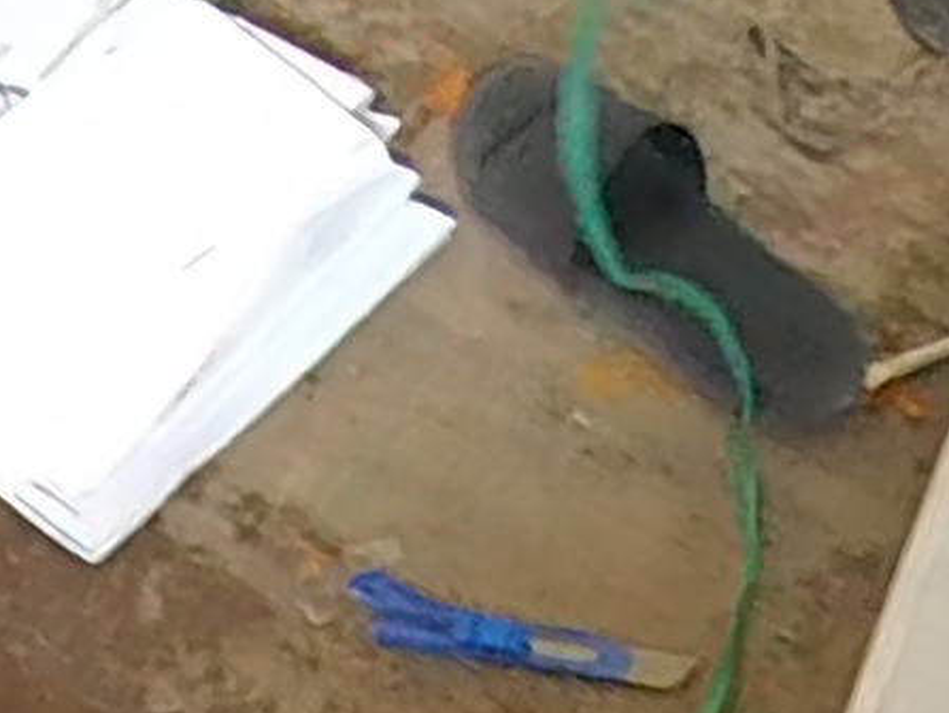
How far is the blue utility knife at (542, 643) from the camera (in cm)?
69.0
